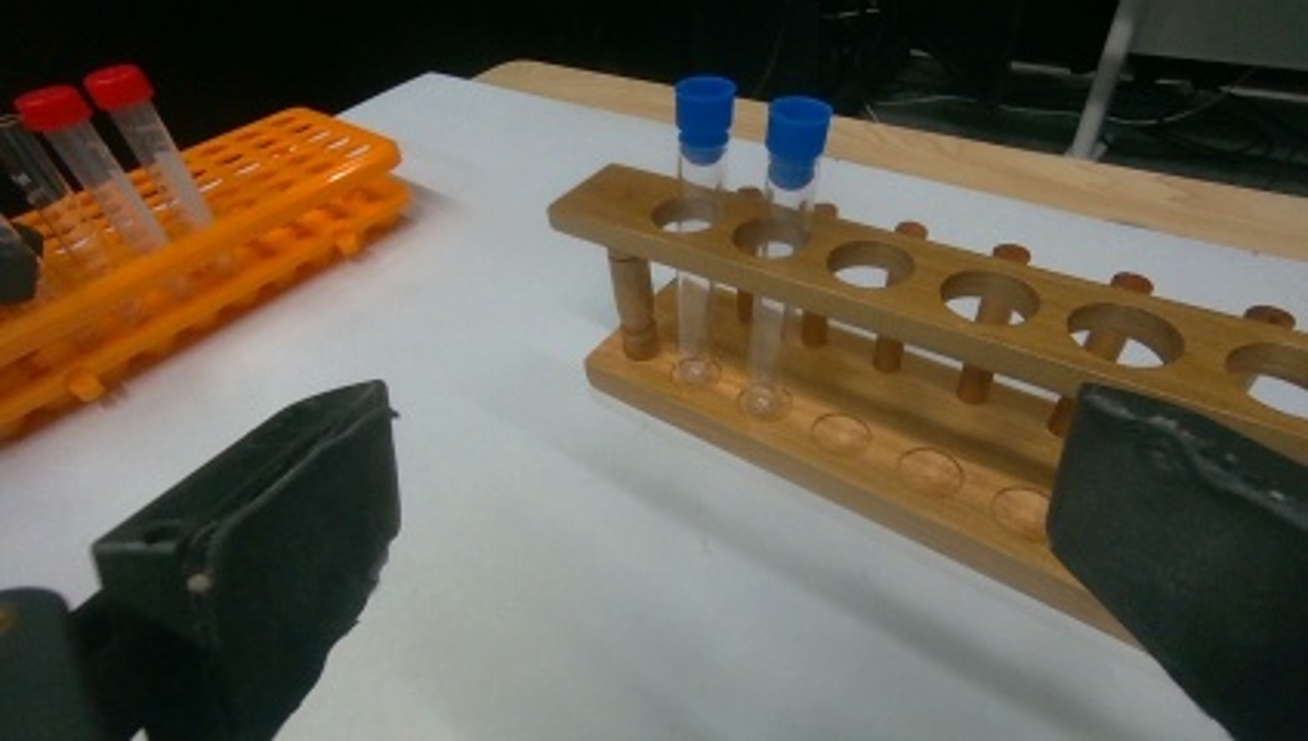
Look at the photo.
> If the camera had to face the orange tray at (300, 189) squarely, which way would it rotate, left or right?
Left.
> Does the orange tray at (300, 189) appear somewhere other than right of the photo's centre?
Yes.
